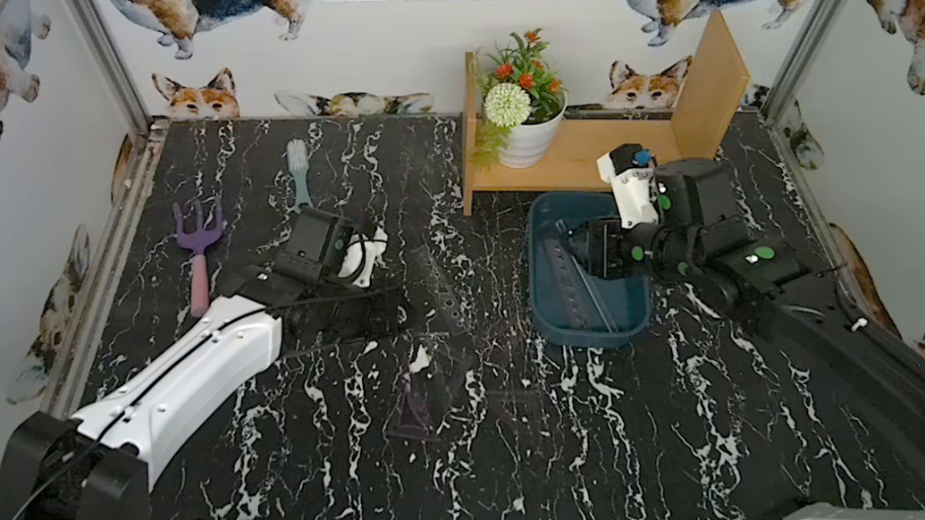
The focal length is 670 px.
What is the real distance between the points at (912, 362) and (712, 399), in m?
0.448
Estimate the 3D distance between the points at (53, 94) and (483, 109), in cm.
60.8
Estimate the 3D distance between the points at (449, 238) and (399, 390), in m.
0.259
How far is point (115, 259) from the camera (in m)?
1.073
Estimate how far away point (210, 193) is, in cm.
113.8
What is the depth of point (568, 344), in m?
0.948
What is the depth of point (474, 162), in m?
0.975
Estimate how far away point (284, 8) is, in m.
1.100
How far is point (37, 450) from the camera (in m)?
0.429
